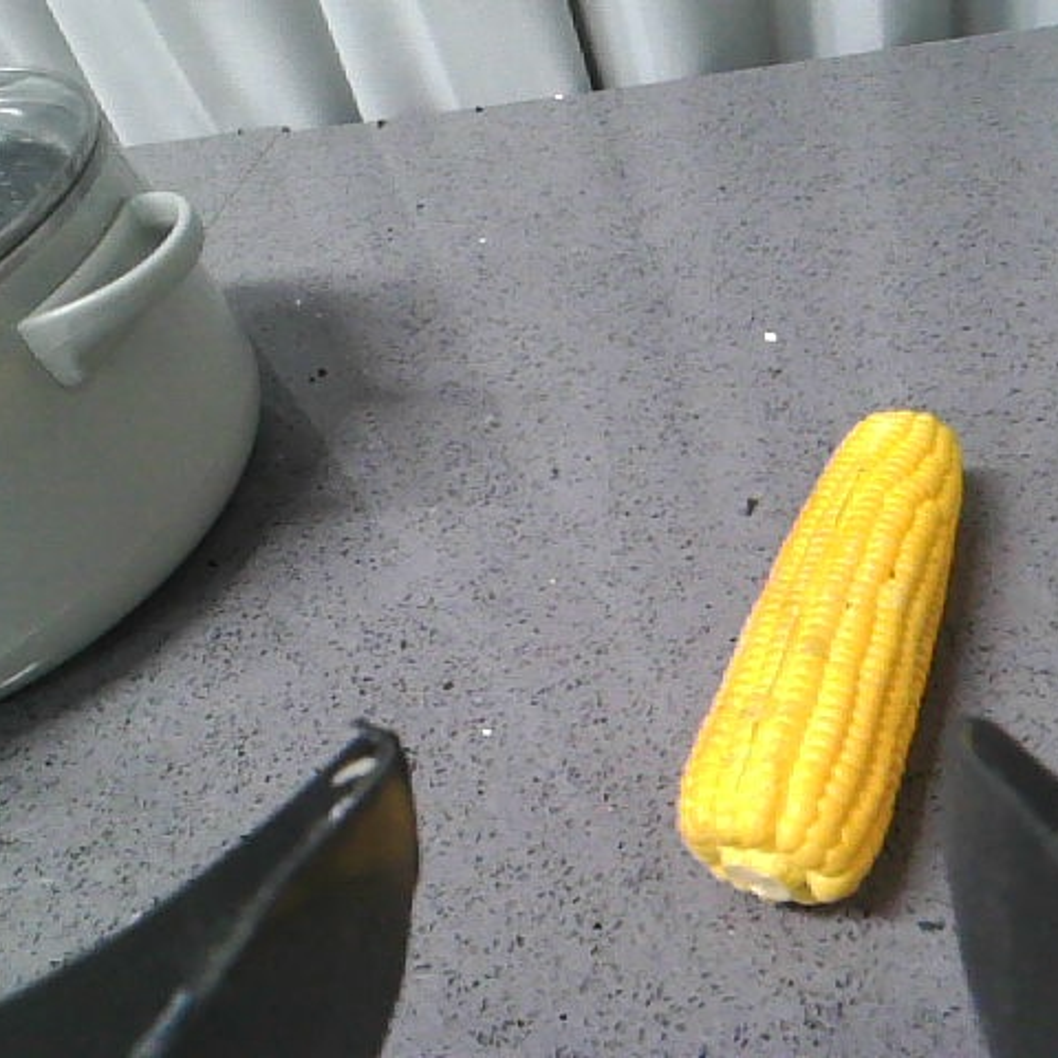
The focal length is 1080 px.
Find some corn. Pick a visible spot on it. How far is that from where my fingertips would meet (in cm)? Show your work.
Where the fingertips would meet: at (678, 799), depth ≈ 11.7 cm
Corn: at (792, 772), depth ≈ 25.3 cm
Forward = object depth - fingertip depth = 25.3 - 11.7 = 13.6 cm
Right of the fingertips ≈ 2.8 cm
Down from the fingertips ≈ 3.1 cm
Distance = √(forward² + right² + down²) = √(13.6² + 2.8² + 3.1²) = 14.2 cm
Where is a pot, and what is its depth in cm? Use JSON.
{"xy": [106, 369], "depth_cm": 34.8}
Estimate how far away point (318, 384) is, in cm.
48.6
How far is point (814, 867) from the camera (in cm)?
24.9
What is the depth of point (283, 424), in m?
0.47
